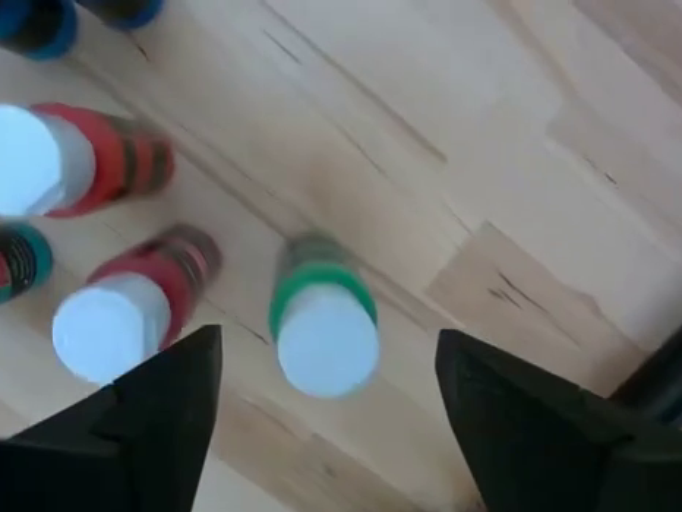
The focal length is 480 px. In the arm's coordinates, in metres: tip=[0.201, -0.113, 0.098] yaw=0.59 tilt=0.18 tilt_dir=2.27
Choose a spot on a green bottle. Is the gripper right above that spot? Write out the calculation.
Green bottle: pixel (322, 316)
Where the gripper would land: (329, 324)
Offset right in the picture ~ -0.002 m
Offset up in the picture ~ 0.003 m
Picture right, in the arm's axes = (cos(yaw), sin(yaw)) = (cos(0.59), sin(0.59)) = (0.831, 0.556)
Picture up, in the arm's axes = (-sin(yaw), cos(yaw)) = (-0.556, 0.831)
Move = offset right * picture right + offset up * picture up = -0.002 * (0.831, 0.556) + 0.003 * (-0.556, 0.831) = (-0.003, 0.001) m
New position = tip + move = (0.201, -0.113) + (-0.003, 0.001) = (0.198, -0.112) m
Distance to move = sqrt((-0.003)**2 + 0.001**2) = 0.003 m
Lined up (within 0.02 m)? 0.003 < 0.02, so yes
